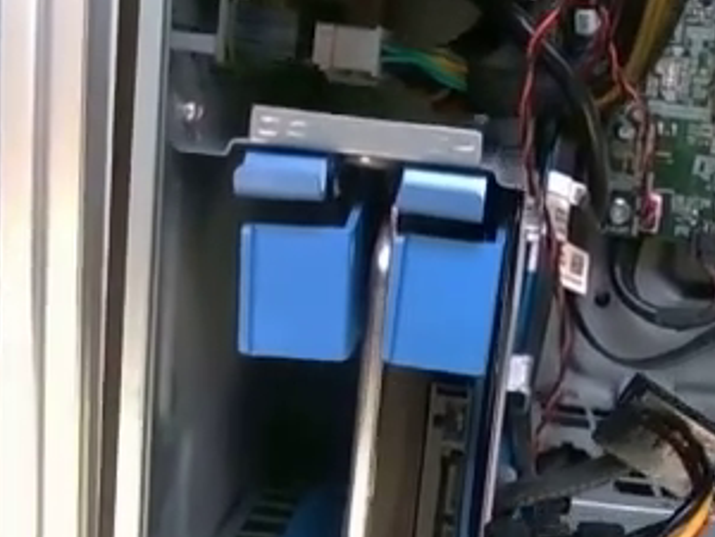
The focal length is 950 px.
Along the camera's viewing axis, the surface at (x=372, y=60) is 9.2 inches out.
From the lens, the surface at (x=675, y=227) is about 12.1 inches away.
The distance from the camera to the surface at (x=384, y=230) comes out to 7.8 inches.
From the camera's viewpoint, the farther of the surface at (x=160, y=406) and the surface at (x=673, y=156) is the surface at (x=673, y=156).
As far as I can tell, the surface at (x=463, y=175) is 7.1 inches from the camera.
